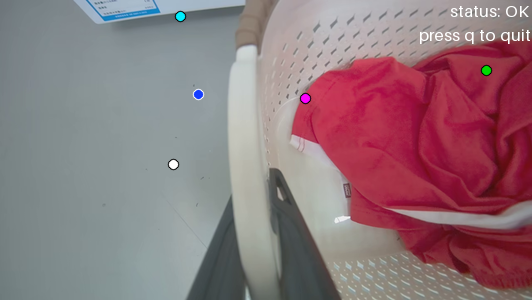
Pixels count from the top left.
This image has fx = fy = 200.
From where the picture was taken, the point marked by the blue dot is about 23.7 centimeters away.
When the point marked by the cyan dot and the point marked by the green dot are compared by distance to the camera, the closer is the point marked by the green dot.
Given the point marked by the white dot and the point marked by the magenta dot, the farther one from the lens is the point marked by the white dot.
